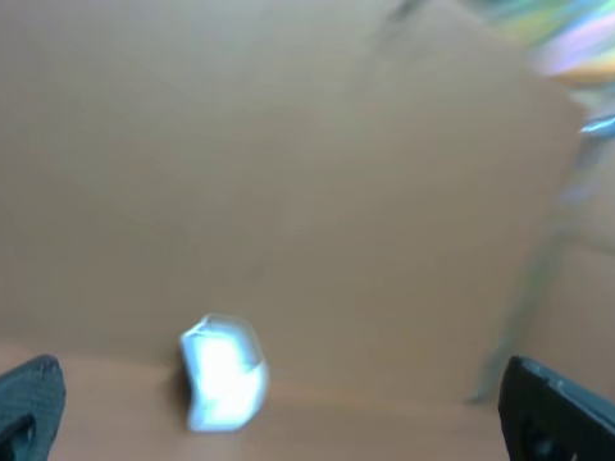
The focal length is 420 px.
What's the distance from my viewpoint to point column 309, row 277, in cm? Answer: Roughly 72.8 cm.
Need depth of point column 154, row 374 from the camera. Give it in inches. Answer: Roughly 19.7 in.
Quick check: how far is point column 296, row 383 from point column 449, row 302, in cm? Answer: Roughly 39.6 cm.
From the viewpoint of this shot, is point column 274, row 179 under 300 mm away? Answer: Nope.
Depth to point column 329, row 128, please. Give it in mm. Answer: Roughly 670 mm.
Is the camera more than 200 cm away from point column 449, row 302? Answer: Nope.
